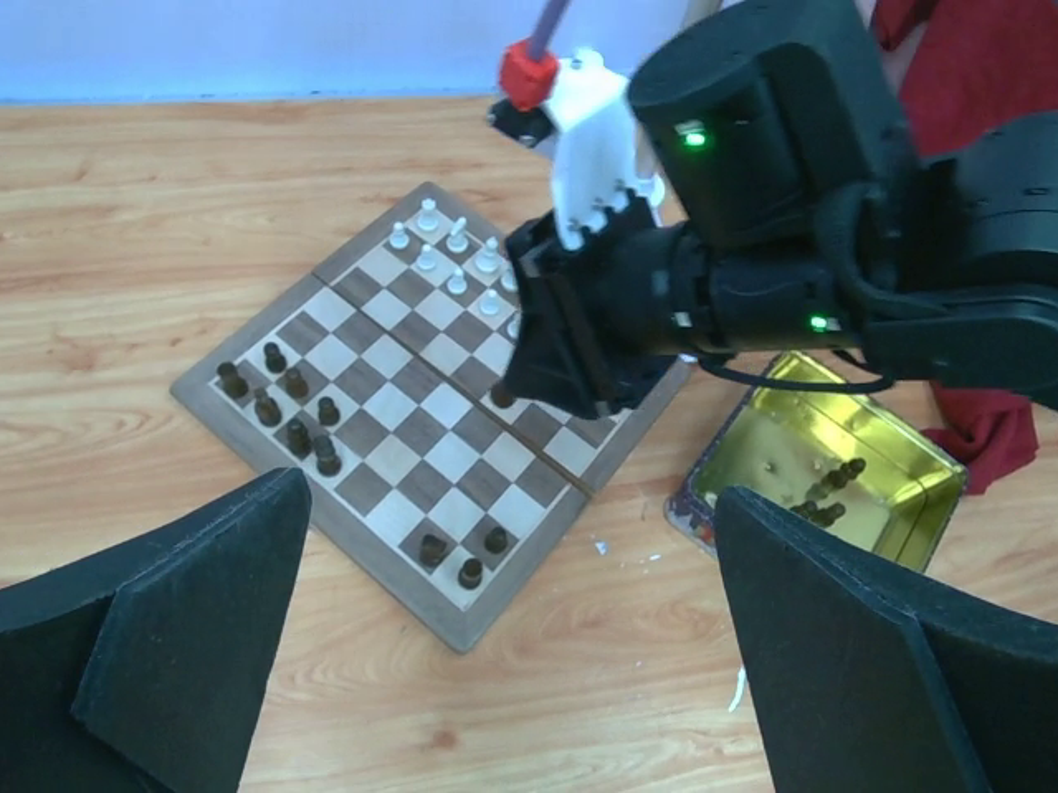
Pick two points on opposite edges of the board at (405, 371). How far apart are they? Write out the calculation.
Actual span ≈ 28.6 cm
Edge pixels: (300, 281), (576, 518)
Span in the image = √((576 − 300)² + (518 − 281)²) = 364 px
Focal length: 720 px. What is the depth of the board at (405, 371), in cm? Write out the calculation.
Distance = focal length × actual span / span in the image = 720 × 28.6 / 364 = 56.6 cm
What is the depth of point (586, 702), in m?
0.486
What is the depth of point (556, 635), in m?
0.503
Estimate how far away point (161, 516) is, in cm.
50.3
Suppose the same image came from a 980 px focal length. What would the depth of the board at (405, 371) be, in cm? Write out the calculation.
Distance = focal length × actual span / span in the image = 980 × 28.6 / 364 = 77.0 cm
